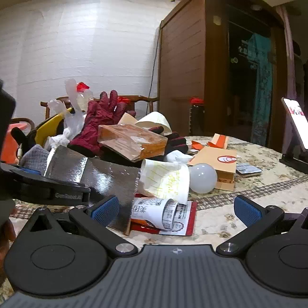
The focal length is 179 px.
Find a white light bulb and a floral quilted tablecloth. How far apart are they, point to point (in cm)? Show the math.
White light bulb: at (202, 178), depth ≈ 26.1 cm
Floral quilted tablecloth: at (290, 180), depth ≈ 31.9 cm
Offset in the image plane ≈ 20.2 cm
Depth offset = 31.9 - 26.1 = 5.8 cm
Straight-line distance = √(offset in the image plane² + depth offset²) = √(20.2² + 5.8²) = 21.0 cm
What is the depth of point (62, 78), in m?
1.191
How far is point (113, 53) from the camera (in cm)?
133.6
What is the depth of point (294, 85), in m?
1.375
